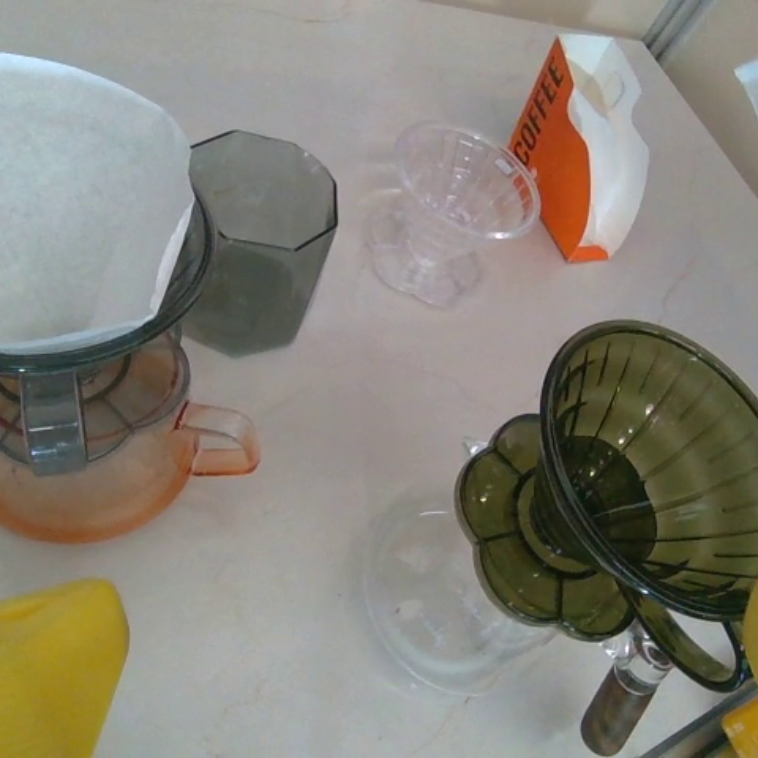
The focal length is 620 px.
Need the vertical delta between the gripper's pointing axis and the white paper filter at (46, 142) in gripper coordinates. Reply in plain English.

The white paper filter at (46, 142) is 5.5 centimeters up.

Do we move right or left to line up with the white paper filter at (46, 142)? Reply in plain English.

My answer: left.

